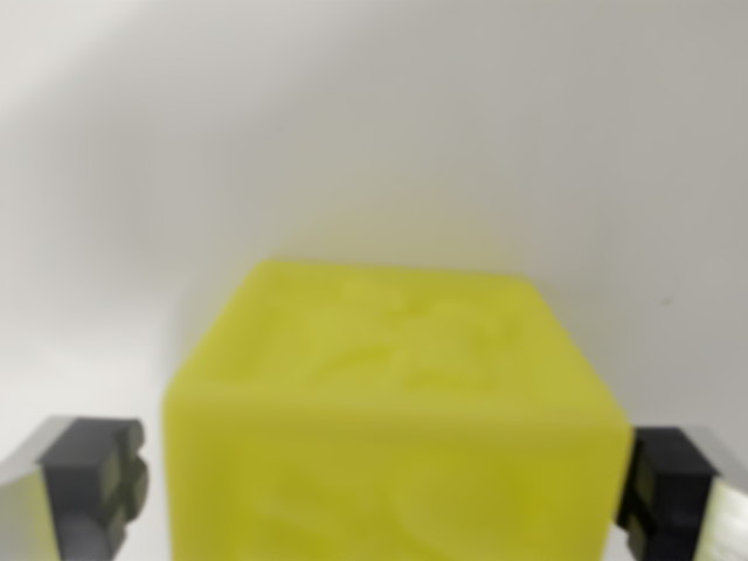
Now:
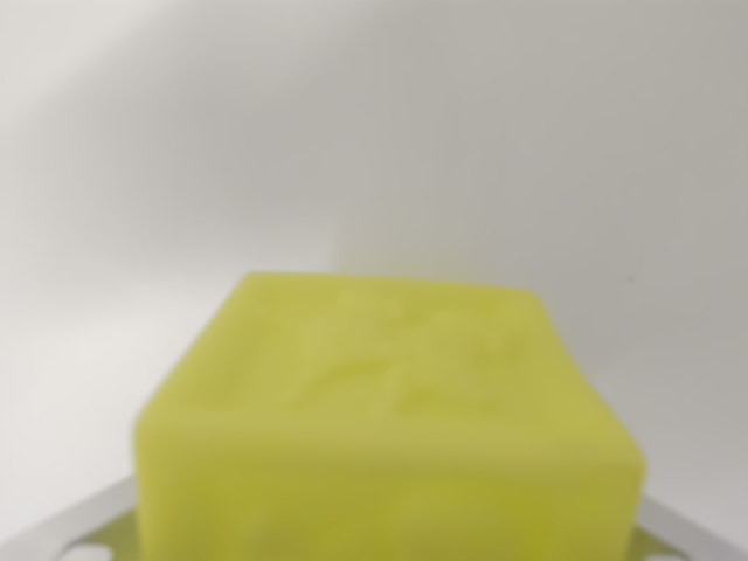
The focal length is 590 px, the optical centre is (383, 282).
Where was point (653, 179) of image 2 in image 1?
[695, 187]
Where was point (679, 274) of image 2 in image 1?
[722, 294]
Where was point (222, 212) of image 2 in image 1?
[199, 224]
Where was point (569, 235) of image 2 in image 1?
[597, 251]
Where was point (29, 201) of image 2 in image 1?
out of view
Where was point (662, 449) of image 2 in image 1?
hidden
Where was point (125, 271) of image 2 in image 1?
[89, 292]
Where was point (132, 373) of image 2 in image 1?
[99, 407]
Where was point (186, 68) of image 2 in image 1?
[155, 59]
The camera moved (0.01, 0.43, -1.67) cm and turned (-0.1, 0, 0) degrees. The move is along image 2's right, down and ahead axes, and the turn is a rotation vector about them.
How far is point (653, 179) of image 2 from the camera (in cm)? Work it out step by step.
Same point in image 1: (695, 187)
Lens distortion: small
Without the rotation = (695, 187) rotated by (0.1, 0, 0) degrees = (695, 186)
Disparity in x = 695 − 653 = 42 px
Pixels from centre = 695 − 383 = 312 px
Depth = (focal length × move right − pixels from centre × move ahead) ÷ disparity = (590 × 0.01 − 312 × (-1.67)) ÷ 42 = (5.9 − (-521.04)) ÷ 42 = 526.94 ÷ 42 = 12.5 cm
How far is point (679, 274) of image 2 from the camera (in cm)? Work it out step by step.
Same point in image 1: (722, 294)
Lens distortion: small
Without the rotation = (722, 294) rotated by (0.1, 0, 0) degrees = (722, 293)
Disparity in x = 722 − 679 = 43 px
Pixels from centre = 722 − 383 = 339 px
Depth = (focal length × move right − pixels from centre × move ahead) ÷ disparity = (590 × 0.01 − 339 × (-1.67)) ÷ 43 = (5.9 − (-566.13)) ÷ 43 = 572.03 ÷ 43 = 13.3 cm
